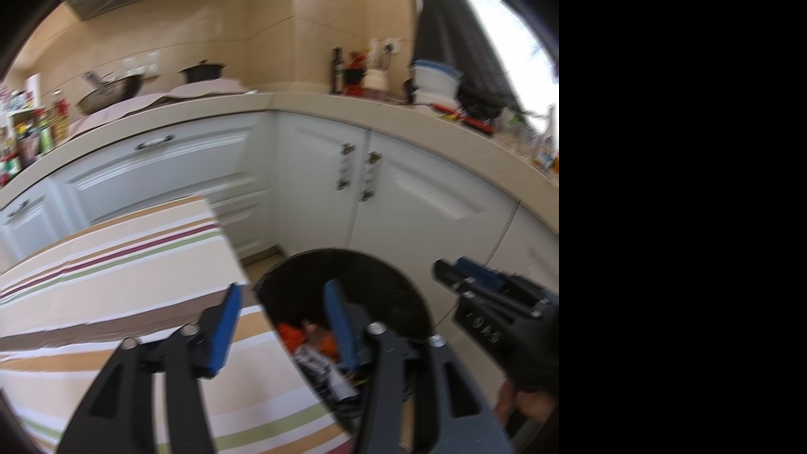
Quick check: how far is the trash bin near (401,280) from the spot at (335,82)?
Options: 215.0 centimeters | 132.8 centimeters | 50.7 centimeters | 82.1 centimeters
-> 82.1 centimeters
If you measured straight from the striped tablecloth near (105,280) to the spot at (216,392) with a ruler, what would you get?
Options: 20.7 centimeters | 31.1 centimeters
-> 20.7 centimeters
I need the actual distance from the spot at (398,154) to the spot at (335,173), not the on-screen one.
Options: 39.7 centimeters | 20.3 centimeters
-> 20.3 centimeters
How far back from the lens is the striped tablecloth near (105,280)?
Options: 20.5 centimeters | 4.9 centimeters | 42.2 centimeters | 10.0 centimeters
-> 20.5 centimeters
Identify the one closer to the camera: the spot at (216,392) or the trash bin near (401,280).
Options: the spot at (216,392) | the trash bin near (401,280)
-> the spot at (216,392)
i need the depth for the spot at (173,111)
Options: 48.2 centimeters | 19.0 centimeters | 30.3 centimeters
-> 48.2 centimeters
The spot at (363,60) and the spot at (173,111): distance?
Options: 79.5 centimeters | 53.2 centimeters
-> 79.5 centimeters
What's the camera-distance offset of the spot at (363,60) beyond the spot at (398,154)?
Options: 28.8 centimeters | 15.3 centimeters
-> 28.8 centimeters
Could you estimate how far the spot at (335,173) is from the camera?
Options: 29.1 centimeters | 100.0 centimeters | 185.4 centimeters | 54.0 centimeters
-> 54.0 centimeters
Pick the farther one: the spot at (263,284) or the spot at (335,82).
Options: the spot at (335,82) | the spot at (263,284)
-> the spot at (335,82)
